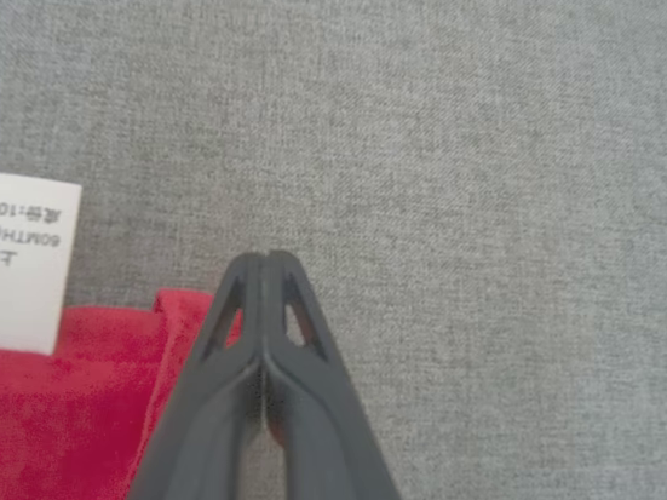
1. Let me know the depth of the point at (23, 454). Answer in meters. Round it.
roughly 0.11 meters
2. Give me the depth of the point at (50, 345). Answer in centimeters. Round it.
roughly 11 centimeters
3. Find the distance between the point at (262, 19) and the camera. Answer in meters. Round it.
roughly 0.15 meters
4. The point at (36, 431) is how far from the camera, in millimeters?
roughly 108 millimeters
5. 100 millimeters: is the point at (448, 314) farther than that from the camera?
yes
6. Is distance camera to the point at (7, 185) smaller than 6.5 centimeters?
no
